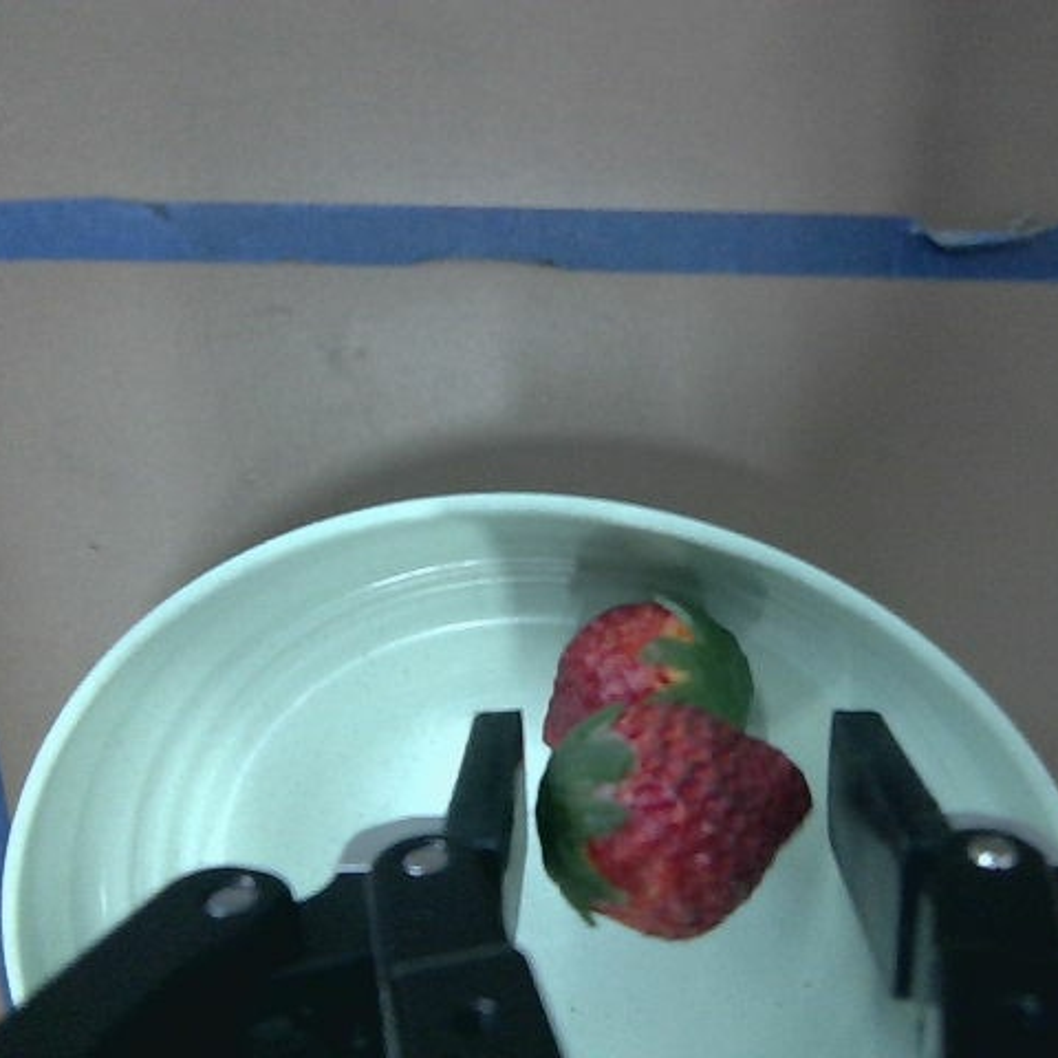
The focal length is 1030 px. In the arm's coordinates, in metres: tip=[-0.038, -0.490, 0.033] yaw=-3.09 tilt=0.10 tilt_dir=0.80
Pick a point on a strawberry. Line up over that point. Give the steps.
Strawberry: at (664, 814)
Where the gripper would land: (680, 774)
Offset right in the picture ≈ -0.001 m
Offset up in the picture ≈ 0.005 m (as if seen from straight overhead; perspective puts the point's pixel below the landing spot)
Picture right, in the arm's axes = (cos(yaw), sin(yaw)) = (cos(-3.09), sin(-3.09)) = (-0.999, -0.052)
Picture up, in the arm's axes = (-sin(yaw), cos(yaw)) = (0.052, -0.999)
Move = offset right * picture right + offset up * picture up = -0.001 * (-0.999, -0.052) + 0.005 * (0.052, -0.999) = (0.001, -0.005) m
New position = tip + move = (-0.038, -0.490) + (0.001, -0.005) = (-0.037, -0.495) m
Length of the move = sqrt(0.001^2 + (-0.005)^2) = 0.005 m
Lined up already (within 0.02 m)? 0.005 < 0.02, so yes
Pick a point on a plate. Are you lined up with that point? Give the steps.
Plate: at (292, 704)
Where the gripper would land: (680, 774)
Offset right in the picture ≈ -0.071 m
Offset up in the picture ≈ -0.001 m
Picture right, in the arm's axes = (cos(yaw), sin(yaw)) = (cos(-3.09), sin(-3.09)) = (-0.999, -0.052)
Picture up, in the arm's axes = (-sin(yaw), cos(yaw)) = (0.052, -0.999)
Move = offset right * picture right + offset up * picture up = -0.071 * (-0.999, -0.052) + (-0.001) * (0.052, -0.999) = (0.071, 0.005) m
New position = tip + move = (-0.038, -0.490) + (0.071, 0.005) = (0.033, -0.485) m
Length of the move = sqrt(0.071^2 + 0.005^2) = 0.071 m
Lined up (within 0.02 m)? 0.071 >= 0.02, so no
